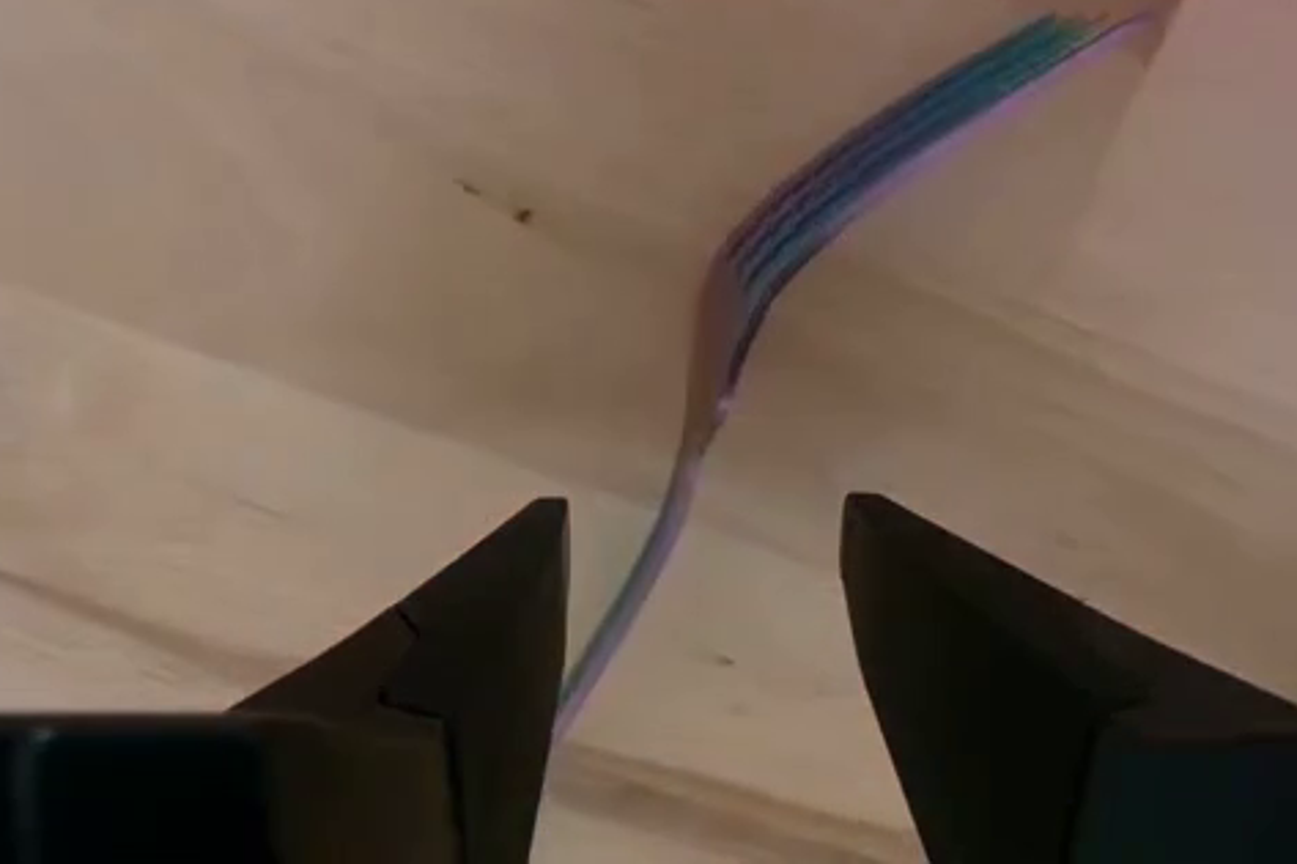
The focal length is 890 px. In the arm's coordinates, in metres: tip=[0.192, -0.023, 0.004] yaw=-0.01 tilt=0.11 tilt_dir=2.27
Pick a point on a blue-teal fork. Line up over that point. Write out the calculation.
Blue-teal fork: at (719, 371)
Where the gripper would land: (717, 476)
Offset right in the picture ≈ 0.000 m
Offset up in the picture ≈ 0.015 m
Picture right, in the arm's axes = (cos(yaw), sin(yaw)) = (cos(-0.01), sin(-0.01)) = (1.000, -0.010)
Picture up, in the arm's axes = (-sin(yaw), cos(yaw)) = (0.010, 1.000)
Move = offset right * picture right + offset up * picture up = 0.000 * (1.000, -0.010) + 0.015 * (0.010, 1.000) = (0.000, 0.015) m
New position = tip + move = (0.192, -0.023) + (0.000, 0.015) = (0.192, -0.008) m
Distance to move = sqrt(0.000^2 + 0.015^2) = 0.015 m
Lined up to begin with (within 0.02 m)? 0.015 < 0.02, so yes
